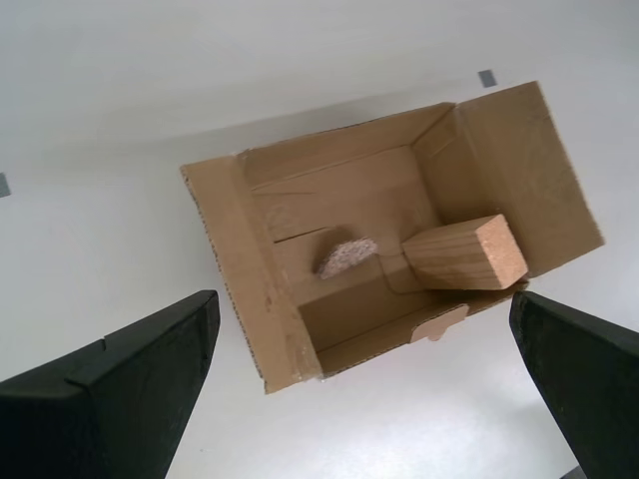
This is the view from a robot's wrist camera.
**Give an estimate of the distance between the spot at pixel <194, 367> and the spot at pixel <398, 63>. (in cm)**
52.2

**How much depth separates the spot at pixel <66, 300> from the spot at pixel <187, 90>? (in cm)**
6.8

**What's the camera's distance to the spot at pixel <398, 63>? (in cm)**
52.4

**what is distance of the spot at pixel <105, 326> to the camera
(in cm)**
37.5

